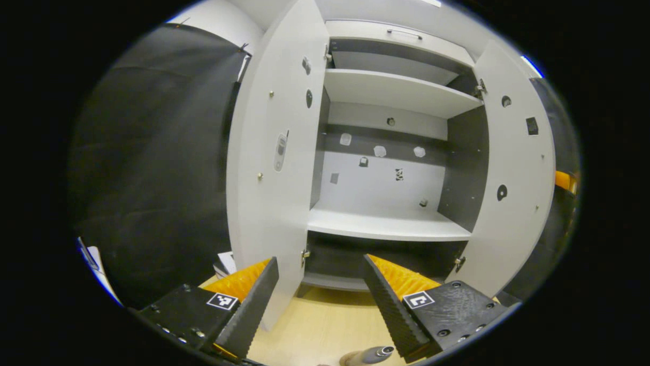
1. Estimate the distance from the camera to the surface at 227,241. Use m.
Maybe 0.871 m.
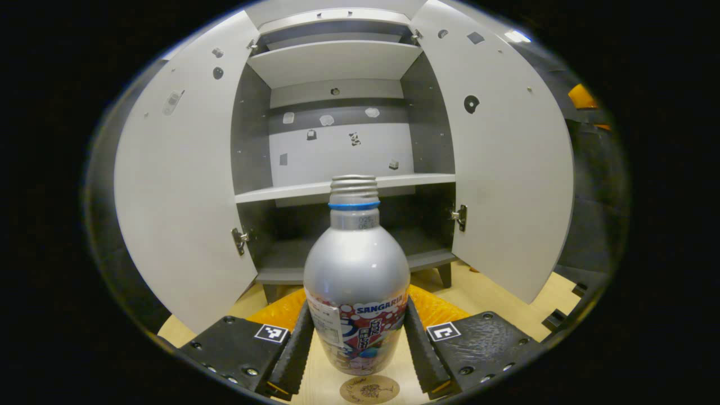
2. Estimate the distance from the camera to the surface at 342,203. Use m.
Maybe 0.092 m.
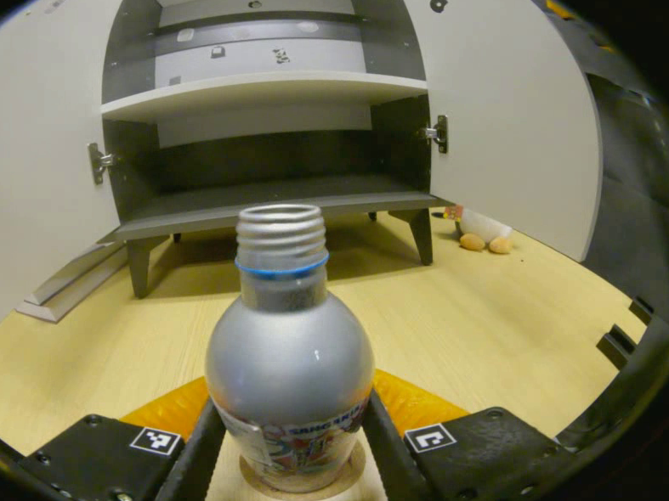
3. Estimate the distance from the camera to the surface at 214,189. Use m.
Maybe 0.446 m.
